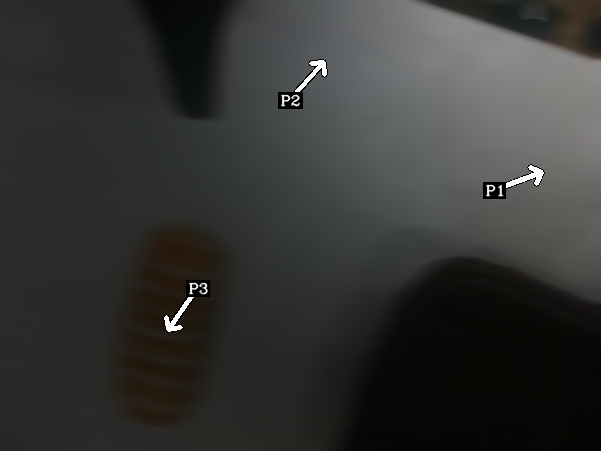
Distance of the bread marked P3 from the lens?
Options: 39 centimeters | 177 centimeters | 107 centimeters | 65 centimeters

39 centimeters

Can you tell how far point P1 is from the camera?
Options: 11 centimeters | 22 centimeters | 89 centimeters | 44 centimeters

44 centimeters

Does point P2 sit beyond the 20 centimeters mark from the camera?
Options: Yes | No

Yes

